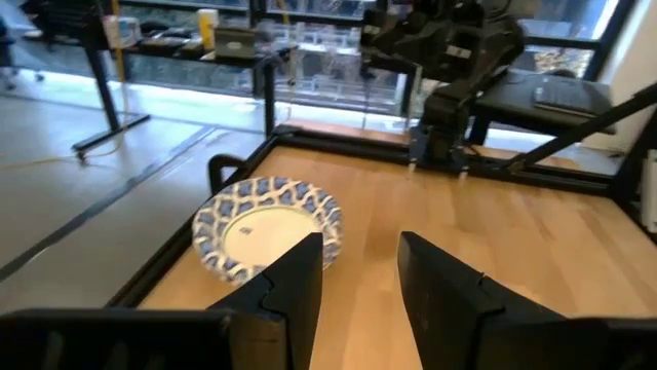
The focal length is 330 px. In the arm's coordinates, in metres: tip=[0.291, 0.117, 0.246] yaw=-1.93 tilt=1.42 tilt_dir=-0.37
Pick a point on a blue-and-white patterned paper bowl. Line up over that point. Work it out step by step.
Blue-and-white patterned paper bowl: pixel (257, 219)
Spot straight below the gripper: below the image
Offset right in the image ~ -0.109 m
Offset up in the image ~ 0.317 m
Image right, in the arm's axes = (cos(yaw), sin(yaw)) = (cos(-1.93), sin(-1.93)) = (-0.352, -0.936)
Image up, in the arm's axes = (-sin(yaw), cos(yaw)) = (0.936, -0.352)
Move = offset right * image right + offset up * image up = -0.109 * (-0.352, -0.936) + 0.317 * (0.936, -0.352) = (0.335, -0.010) m
Goal = tip + move = (0.291, 0.117) + (0.335, -0.010) = (0.626, 0.107) m
Length of the move = sqrt(0.335**2 + (-0.010)**2) = 0.335 m
Lined up before the move (within 0.02 m)? 0.335 >= 0.02, so no
